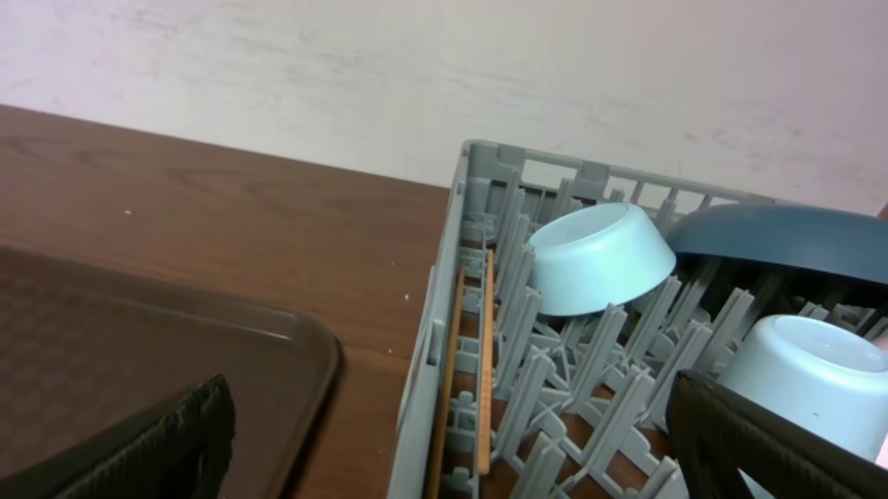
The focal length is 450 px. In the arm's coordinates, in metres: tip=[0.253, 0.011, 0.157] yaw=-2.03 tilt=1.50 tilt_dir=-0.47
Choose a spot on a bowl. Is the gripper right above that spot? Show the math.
Bowl: pixel (605, 257)
Going straight down, the gripper lands: below the image
Gap right in the image ≈ 0.123 m
Gap up in the image ≈ 0.205 m
Image right, in the arm's axes = (cos(yaw), sin(yaw)) = (cos(-2.03), sin(-2.03)) = (-0.443, -0.896)
Image up, in the arm's axes = (-sin(yaw), cos(yaw)) = (0.896, -0.443)
Move = gap right × image right + gap up × image up = 0.123 × (-0.443, -0.896) + 0.205 × (0.896, -0.443) = (0.129, -0.201) m
New position = tip + move = (0.253, 0.011) + (0.129, -0.201) = (0.382, -0.190) m
Length of the move = √(0.129² + (-0.201)²) = 0.239 m
Lined up (within 0.02 m)? 0.239 ≥ 0.02, so no
